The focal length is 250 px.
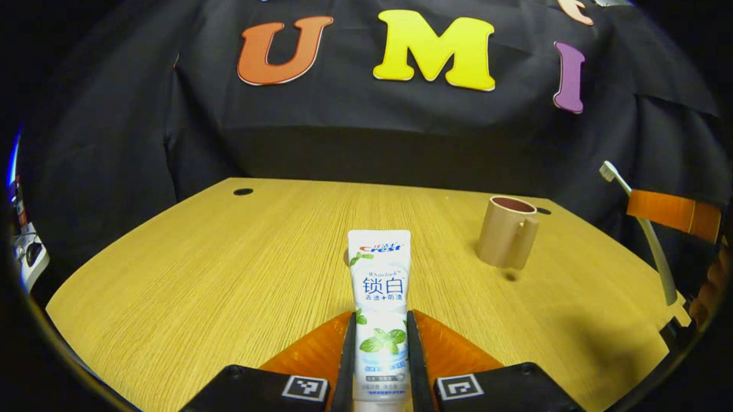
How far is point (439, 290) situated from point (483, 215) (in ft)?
1.016

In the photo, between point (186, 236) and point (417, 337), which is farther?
point (186, 236)

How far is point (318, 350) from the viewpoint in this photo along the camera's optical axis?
93 millimetres

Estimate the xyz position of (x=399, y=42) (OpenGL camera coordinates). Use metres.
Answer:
(0.080, 0.509, -0.526)

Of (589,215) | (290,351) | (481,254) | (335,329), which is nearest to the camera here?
(290,351)

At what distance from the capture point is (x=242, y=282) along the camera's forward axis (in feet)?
0.802

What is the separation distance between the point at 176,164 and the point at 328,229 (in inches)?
23.46

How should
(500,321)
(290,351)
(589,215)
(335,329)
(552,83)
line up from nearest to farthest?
(290,351)
(335,329)
(500,321)
(552,83)
(589,215)

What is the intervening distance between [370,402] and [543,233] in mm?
495

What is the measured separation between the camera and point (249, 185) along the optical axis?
24.14 inches

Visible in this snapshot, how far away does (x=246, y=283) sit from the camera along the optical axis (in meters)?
0.244

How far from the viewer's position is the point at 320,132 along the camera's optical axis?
0.629 meters

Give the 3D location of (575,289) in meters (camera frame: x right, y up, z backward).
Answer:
(0.293, -0.131, -0.233)

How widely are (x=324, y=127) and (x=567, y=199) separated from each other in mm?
839

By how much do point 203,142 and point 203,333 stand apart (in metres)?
0.673

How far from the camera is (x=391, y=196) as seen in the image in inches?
23.11

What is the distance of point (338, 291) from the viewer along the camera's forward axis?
0.249 metres

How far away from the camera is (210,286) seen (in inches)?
8.94

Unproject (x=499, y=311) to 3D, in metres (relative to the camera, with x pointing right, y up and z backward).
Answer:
(0.143, -0.129, -0.215)

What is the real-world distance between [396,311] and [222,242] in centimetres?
31.4

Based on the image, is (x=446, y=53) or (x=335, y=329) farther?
(x=446, y=53)

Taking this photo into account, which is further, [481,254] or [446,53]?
[446,53]

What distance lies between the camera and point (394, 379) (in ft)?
0.291
